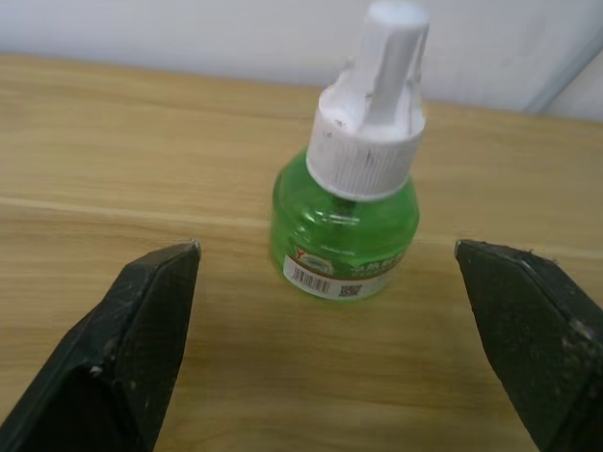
What is the distance between the camera and the liquid bottle at pixel <345, 224>, in inches? Number only.

4.3

Which is further off, the surface at <376, 151> or the surface at <397, 232>?

surface at <397, 232>

Estimate the camera's range to the surface at <211, 217>. Answer in inches. Number only.

6.3

What's the range from the camera to the surface at <355, 110>, in inches? Number only.

3.4

what is distance of the surface at <506, 352> to the camera
Answer in inches. Number only.

3.1

Depth estimate for the surface at <338, 203>, please. Answer in inches. Number only.

4.2

Need depth of the surface at <352, 206> from the camera. Answer in inches. Number only.

4.2

